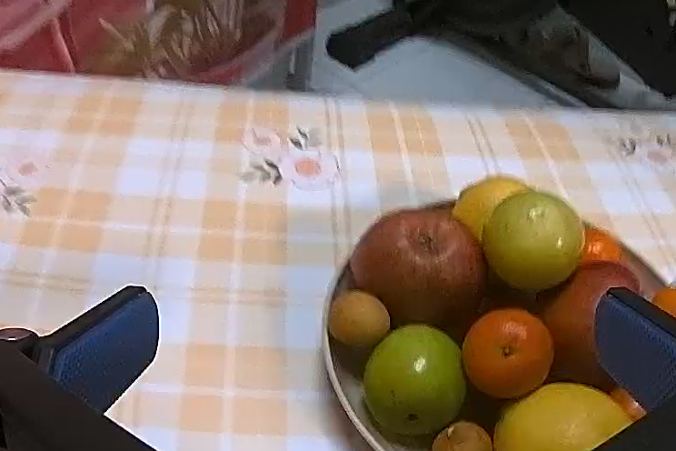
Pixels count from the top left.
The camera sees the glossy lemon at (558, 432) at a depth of 9.5 in.
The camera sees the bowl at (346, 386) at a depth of 11.2 in.
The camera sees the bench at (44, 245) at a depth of 13.5 in.
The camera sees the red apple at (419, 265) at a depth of 11.8 in.
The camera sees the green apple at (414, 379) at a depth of 10.5 in.
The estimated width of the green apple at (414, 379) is 1.7 in.
